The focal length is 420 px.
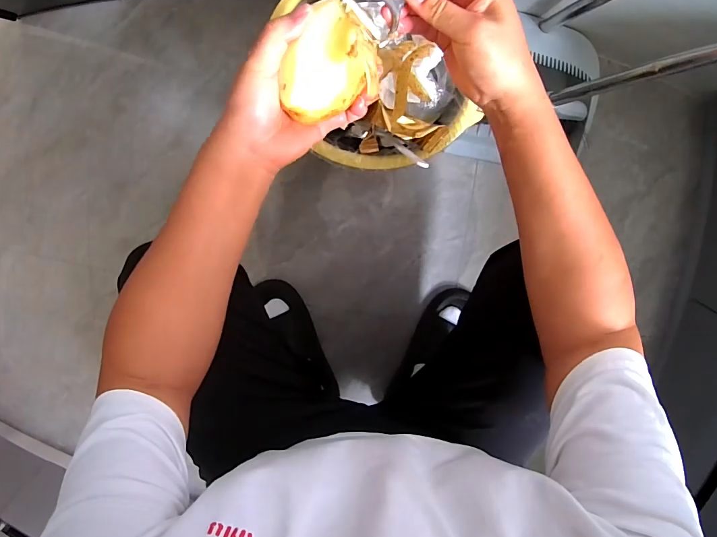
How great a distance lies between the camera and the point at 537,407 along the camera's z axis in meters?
0.388

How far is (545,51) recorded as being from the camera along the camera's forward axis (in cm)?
58.6

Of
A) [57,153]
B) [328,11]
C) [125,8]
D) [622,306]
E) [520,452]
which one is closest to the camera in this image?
[328,11]

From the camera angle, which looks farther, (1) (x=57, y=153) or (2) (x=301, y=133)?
(1) (x=57, y=153)

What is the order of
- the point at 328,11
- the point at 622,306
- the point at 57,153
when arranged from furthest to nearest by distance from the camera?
1. the point at 57,153
2. the point at 622,306
3. the point at 328,11

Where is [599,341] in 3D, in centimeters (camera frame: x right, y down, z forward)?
(20.9, 6.5, 31.1)

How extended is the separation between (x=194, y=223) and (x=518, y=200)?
10.85 inches

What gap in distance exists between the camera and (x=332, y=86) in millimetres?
297

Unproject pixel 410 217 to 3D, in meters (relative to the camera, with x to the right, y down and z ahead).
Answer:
(0.099, -0.094, 0.767)

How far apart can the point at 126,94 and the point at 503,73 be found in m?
0.733

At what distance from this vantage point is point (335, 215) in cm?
76.2

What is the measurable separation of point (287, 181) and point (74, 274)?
1.858 ft

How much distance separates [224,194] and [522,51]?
0.885 ft

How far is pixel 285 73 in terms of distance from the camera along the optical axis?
288 mm

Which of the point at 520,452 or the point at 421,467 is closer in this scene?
the point at 421,467

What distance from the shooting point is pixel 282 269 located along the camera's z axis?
0.783 metres

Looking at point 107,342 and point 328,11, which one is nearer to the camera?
point 328,11

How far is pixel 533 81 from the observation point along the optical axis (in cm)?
28.4

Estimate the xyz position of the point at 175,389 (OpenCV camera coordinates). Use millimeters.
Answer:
(-155, 108, 322)

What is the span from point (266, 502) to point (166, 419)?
10.9 cm

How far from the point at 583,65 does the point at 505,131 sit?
1.422 ft

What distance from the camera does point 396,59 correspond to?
42.3 centimetres

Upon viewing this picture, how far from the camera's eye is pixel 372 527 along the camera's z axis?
0.224 meters
